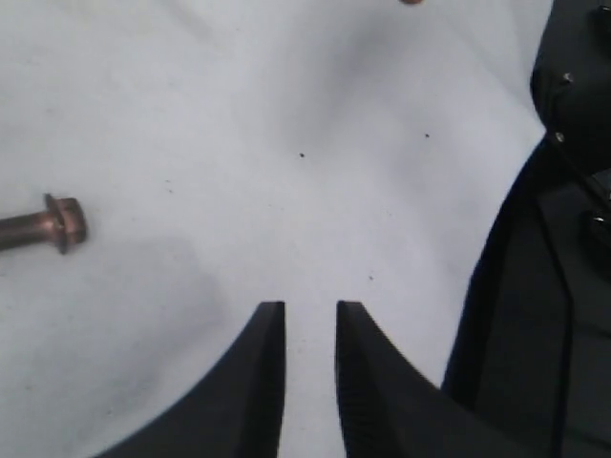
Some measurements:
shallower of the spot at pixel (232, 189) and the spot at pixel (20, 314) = The spot at pixel (20, 314)
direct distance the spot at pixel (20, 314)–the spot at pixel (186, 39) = 12.8 centimetres
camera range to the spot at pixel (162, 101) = 19.5 centimetres
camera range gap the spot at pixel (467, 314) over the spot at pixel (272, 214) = 4.6 centimetres
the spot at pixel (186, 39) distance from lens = 20.8 centimetres
